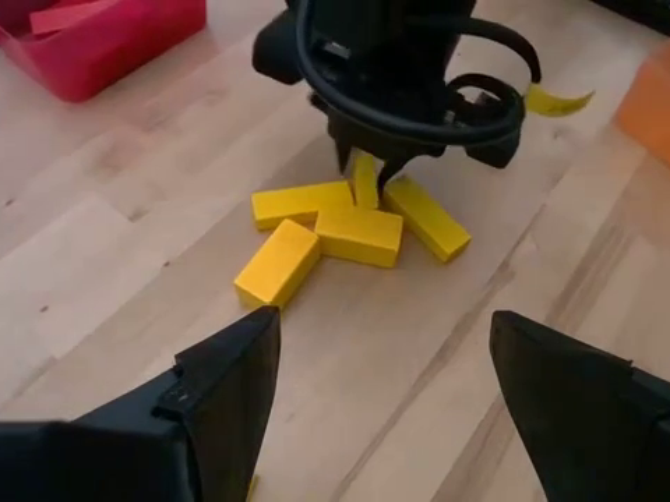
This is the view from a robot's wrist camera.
jaw tip to the red bin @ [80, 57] distance: 15.4in.
end effector to the small yellow block @ [359, 232] axial: 8.1in.
